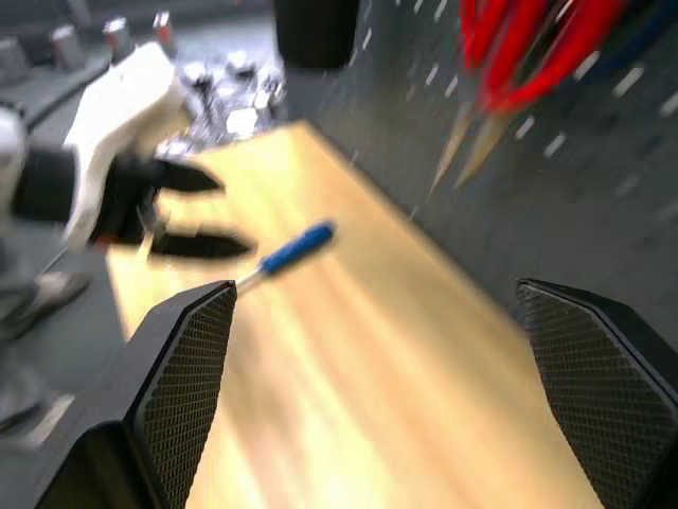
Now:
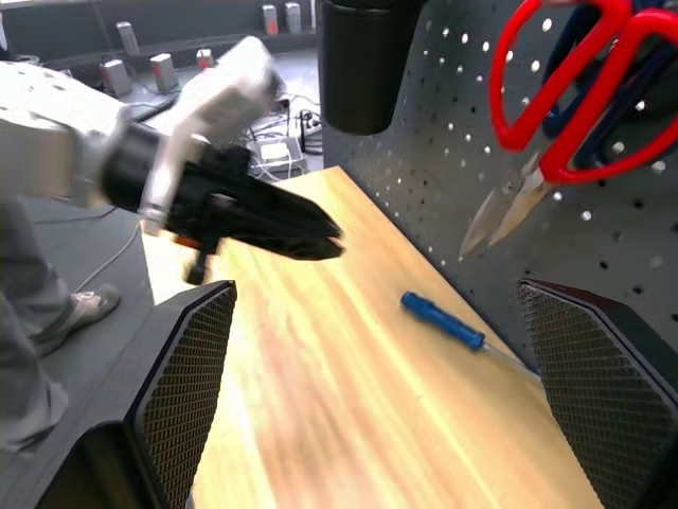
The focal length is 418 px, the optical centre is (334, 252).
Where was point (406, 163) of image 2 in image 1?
[371, 108]
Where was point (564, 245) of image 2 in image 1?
[534, 175]
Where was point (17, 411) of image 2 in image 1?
out of view
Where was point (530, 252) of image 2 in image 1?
[500, 188]
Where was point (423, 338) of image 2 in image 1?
[395, 285]
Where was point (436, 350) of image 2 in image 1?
[409, 296]
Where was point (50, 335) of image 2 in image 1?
[15, 320]
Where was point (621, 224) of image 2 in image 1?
[592, 143]
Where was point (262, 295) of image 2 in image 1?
hidden
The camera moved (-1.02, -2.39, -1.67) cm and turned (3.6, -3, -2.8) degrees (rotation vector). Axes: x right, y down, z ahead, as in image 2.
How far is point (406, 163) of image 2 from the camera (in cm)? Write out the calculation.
Match in image 1: (371, 108)
Lens distortion: small
Corrected for the turn = (371, 108) rotated by (-3.6, 3, 2.8) degrees = (399, 138)
Parallax in y = 138 - 163 = -25 px
Pixels from centre = 138 - 252 = -114 px
Depth = (focal length · move down - pixels from centre · move ahead) / parallax = (418 · (-2.39) - (-114) · (-1.67)) / (-25) = (-999.02 - 190.38) / (-25) = -1189.4 / (-25) = 47.6 cm
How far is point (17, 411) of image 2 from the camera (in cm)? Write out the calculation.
Match in image 1: out of view, so can't triangulate
Estimated depth ≈ 90.6 cm
